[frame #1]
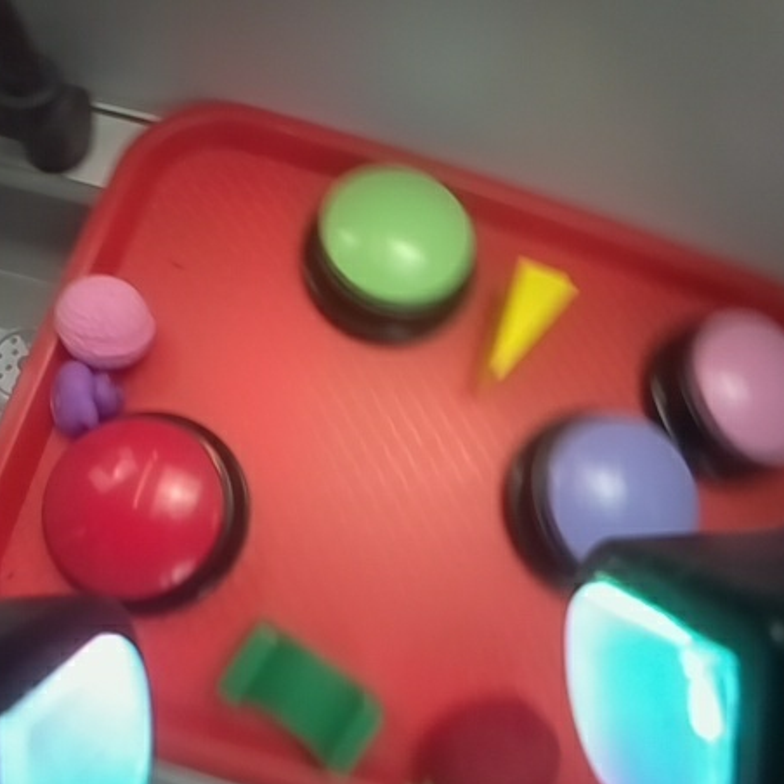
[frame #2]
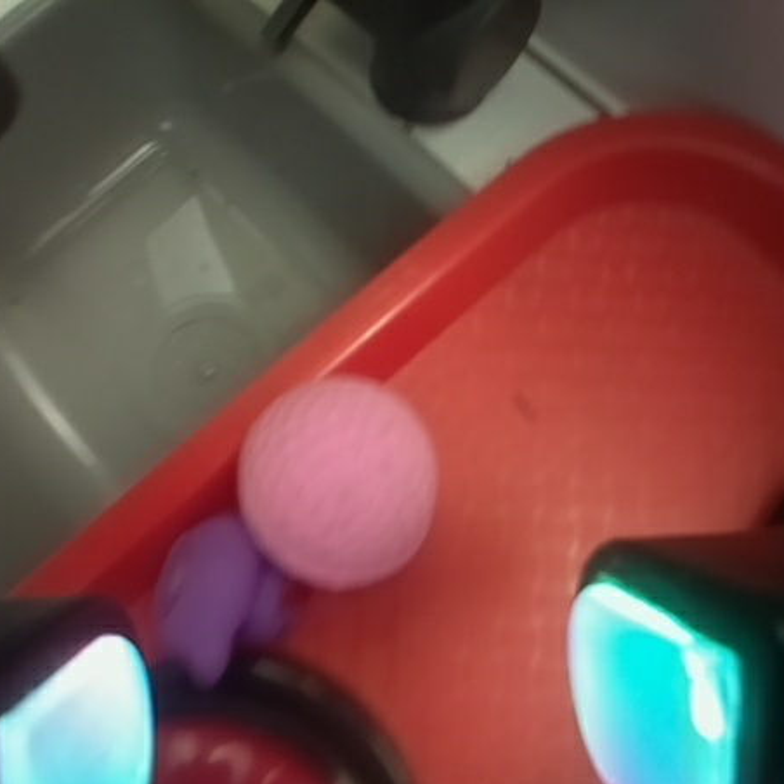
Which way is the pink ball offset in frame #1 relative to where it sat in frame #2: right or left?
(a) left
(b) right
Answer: a
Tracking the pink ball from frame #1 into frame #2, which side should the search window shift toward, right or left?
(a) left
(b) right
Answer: b
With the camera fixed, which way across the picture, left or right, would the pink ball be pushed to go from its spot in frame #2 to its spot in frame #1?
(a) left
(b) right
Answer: a
